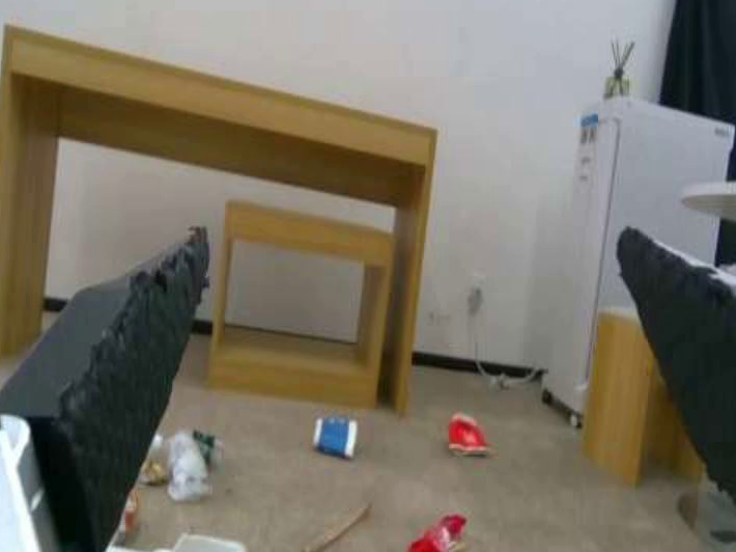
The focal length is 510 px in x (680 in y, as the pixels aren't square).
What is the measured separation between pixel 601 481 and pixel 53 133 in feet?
6.745

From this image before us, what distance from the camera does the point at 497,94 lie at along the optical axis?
7.798 ft

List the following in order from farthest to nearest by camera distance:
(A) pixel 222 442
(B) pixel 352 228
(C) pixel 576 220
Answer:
(C) pixel 576 220 → (B) pixel 352 228 → (A) pixel 222 442

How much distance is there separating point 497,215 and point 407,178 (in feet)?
2.459

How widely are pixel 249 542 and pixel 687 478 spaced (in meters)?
1.525

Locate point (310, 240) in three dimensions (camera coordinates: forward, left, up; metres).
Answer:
(1.665, 0.196, 0.089)

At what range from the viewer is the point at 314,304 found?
2276 millimetres

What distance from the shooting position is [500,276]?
245.7cm

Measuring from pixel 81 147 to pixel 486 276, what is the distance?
1.869 metres

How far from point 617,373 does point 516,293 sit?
2.774 ft

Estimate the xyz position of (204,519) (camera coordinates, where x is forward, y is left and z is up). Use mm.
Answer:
(1023, 334, -372)

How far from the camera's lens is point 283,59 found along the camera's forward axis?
2.174 metres

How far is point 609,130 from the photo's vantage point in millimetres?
1926

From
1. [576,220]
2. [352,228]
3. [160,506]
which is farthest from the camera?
[576,220]

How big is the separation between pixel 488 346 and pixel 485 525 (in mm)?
1319

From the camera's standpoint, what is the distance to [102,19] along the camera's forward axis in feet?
6.627

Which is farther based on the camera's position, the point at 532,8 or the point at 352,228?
the point at 532,8

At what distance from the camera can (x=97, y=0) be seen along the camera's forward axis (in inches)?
79.15

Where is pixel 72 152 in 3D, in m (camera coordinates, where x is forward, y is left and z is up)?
(2.059, 1.240, 0.388)

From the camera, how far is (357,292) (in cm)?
231.2

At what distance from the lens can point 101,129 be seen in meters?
1.778

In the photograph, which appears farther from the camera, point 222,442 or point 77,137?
point 77,137

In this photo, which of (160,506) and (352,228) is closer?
(160,506)
